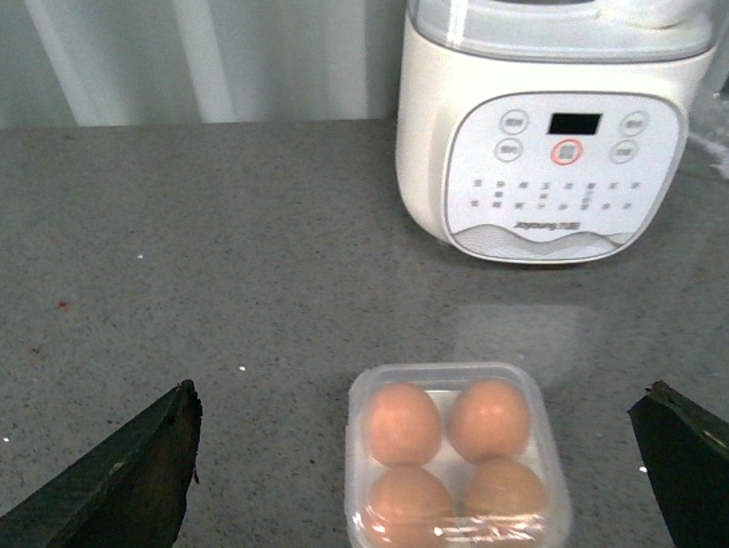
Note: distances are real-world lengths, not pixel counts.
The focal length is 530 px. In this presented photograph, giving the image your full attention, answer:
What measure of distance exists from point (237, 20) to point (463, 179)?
13.44 inches

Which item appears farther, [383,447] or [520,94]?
[520,94]

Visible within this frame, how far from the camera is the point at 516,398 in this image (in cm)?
26.8

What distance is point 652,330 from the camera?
0.380m

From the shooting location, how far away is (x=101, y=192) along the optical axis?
1.718ft

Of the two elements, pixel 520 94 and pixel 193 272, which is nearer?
pixel 520 94

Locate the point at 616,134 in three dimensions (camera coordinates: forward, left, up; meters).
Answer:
(0.333, -0.158, 0.088)

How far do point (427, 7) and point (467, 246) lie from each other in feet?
0.548

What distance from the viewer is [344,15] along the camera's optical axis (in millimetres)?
551

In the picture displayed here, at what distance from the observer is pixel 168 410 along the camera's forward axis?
0.287ft

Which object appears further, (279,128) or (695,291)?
(279,128)

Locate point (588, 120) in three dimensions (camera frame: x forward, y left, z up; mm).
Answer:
(328, -138, 94)

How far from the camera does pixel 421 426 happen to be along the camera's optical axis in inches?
10.21

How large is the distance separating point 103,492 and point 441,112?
1.063ft

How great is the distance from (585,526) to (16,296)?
1.412 ft

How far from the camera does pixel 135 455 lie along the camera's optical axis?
0.076 m

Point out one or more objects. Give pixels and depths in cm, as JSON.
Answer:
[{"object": "white cooking machine", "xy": [545, 122], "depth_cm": 33.0}]

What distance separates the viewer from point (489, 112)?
0.330 meters
